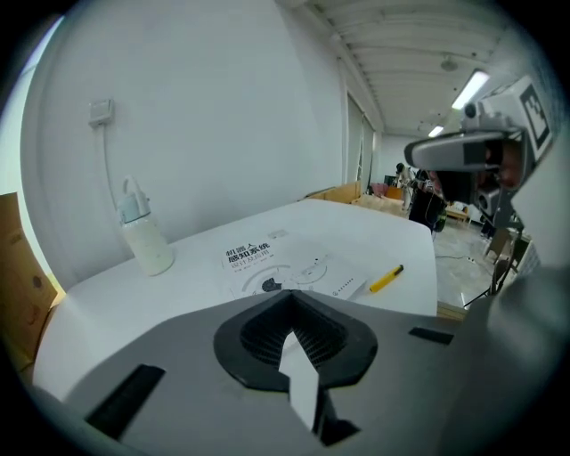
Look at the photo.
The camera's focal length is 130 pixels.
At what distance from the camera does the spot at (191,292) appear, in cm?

~20.0 centimeters

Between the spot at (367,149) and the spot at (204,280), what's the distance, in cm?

~436.9 centimeters

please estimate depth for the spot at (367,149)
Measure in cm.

~311.1 centimeters

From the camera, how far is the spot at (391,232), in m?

~0.363 meters

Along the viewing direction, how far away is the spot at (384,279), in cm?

~19.6 centimeters

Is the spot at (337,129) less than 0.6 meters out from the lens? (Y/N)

N

